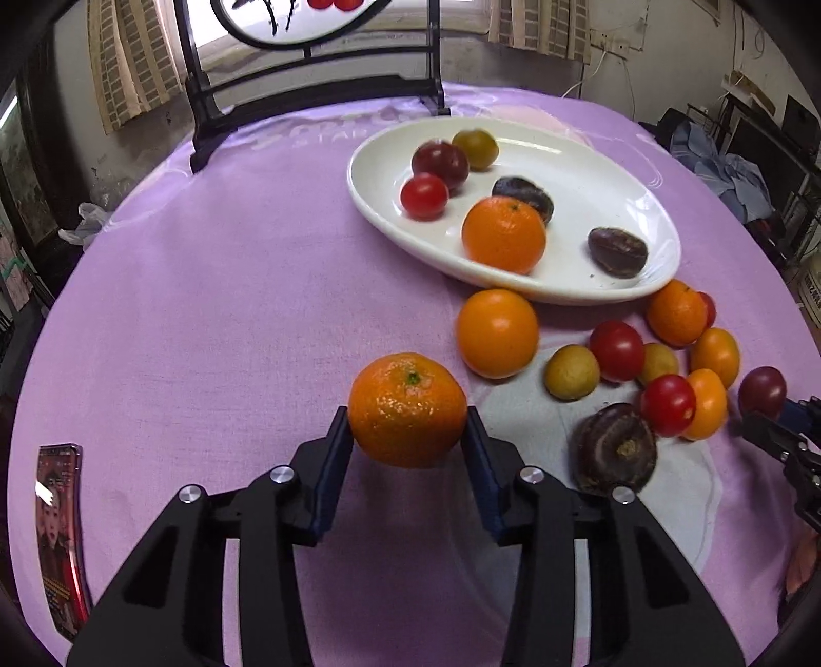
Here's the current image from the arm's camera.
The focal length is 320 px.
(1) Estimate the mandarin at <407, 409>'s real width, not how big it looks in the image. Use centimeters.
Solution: 4.2 cm
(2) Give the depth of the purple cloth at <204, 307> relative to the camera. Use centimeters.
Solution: 17.2 cm
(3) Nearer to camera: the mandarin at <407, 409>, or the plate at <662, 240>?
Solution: the mandarin
